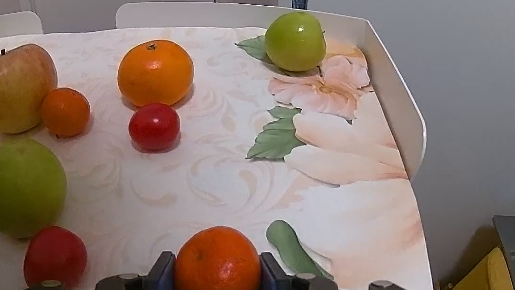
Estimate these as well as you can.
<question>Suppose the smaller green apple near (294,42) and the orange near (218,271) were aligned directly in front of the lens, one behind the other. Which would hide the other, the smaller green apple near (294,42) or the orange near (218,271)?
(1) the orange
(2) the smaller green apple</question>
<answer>(1)</answer>
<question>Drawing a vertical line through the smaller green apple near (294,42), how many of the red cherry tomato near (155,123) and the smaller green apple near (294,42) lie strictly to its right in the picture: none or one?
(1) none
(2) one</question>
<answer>(1)</answer>
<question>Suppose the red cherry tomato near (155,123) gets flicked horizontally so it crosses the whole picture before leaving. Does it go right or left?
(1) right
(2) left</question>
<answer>(1)</answer>
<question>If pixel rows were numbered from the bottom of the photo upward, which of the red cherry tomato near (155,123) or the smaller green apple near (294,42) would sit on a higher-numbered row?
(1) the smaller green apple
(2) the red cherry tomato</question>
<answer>(1)</answer>
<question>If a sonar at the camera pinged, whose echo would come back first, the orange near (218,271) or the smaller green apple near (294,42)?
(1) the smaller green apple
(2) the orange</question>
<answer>(2)</answer>
